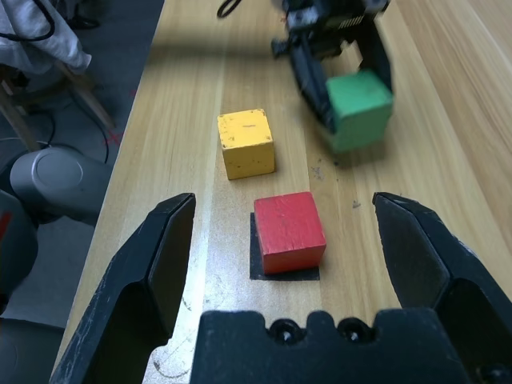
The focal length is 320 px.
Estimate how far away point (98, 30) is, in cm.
176.4
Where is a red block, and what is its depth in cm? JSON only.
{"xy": [288, 231], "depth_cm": 19.6}
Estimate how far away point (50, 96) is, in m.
1.270
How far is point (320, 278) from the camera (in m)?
0.218
